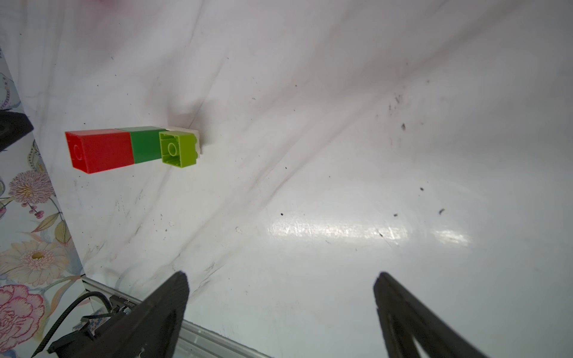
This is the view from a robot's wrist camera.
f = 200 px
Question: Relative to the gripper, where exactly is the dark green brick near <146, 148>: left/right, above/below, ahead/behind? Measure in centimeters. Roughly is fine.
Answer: Roughly 14 cm to the left, 2 cm up and 14 cm forward.

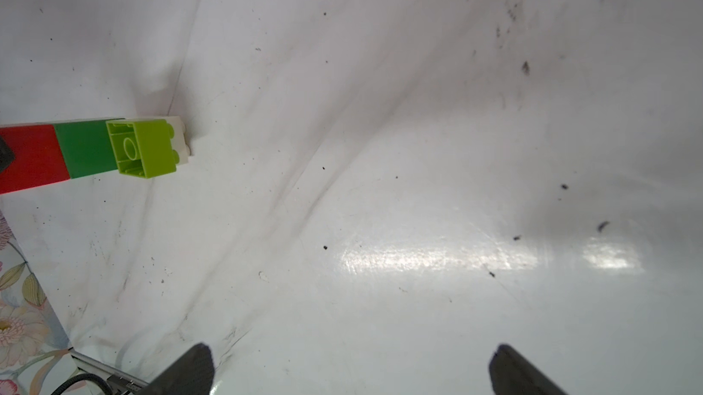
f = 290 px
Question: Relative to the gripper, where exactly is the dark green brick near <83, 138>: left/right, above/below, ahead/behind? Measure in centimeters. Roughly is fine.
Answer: Roughly 17 cm to the left, 4 cm up and 11 cm forward.

